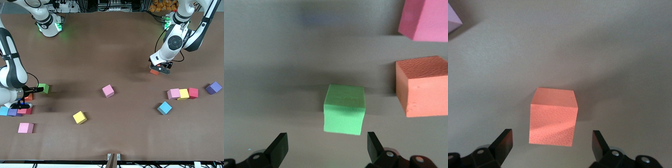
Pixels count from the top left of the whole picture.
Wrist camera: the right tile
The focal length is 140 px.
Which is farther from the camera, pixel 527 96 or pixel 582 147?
pixel 582 147

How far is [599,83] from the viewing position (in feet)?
0.732

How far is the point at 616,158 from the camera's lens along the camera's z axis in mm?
98

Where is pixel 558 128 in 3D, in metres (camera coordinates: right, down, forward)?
(-0.004, 0.056, 0.177)

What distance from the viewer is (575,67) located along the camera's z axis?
0.706 ft

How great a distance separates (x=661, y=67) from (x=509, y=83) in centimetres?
24.8

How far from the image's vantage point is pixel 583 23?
0.643 ft

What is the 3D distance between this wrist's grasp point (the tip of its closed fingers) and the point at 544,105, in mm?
39

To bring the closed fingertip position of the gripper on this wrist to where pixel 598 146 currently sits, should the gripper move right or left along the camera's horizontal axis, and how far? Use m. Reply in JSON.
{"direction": "right", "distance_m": 0.045}

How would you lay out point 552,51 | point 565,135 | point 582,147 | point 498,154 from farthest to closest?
point 582,147 > point 552,51 > point 565,135 > point 498,154

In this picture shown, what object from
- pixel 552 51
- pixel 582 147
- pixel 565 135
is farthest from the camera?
pixel 582 147

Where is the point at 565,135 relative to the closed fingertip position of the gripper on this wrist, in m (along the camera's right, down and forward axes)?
(0.017, 0.004, 0.016)

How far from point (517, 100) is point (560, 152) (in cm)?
13.1

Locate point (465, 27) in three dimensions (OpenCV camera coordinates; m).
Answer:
(-0.139, -0.084, 0.195)

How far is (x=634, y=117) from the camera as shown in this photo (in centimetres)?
24.3

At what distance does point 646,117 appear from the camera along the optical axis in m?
0.243

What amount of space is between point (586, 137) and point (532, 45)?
0.621ft

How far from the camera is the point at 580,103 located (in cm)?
23.3

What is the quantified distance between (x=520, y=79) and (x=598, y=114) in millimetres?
147

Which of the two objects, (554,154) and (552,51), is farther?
(554,154)

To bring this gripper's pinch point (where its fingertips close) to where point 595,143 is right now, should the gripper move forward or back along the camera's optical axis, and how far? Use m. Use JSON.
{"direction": "back", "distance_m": 0.028}

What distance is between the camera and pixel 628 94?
230 mm

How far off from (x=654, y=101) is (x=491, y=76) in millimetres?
279

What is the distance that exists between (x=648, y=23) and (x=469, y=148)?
37.6 cm

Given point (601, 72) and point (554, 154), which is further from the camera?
point (554, 154)

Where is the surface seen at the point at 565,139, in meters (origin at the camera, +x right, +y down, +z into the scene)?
(0.005, 0.073, 0.182)

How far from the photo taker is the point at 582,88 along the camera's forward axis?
22.6 centimetres
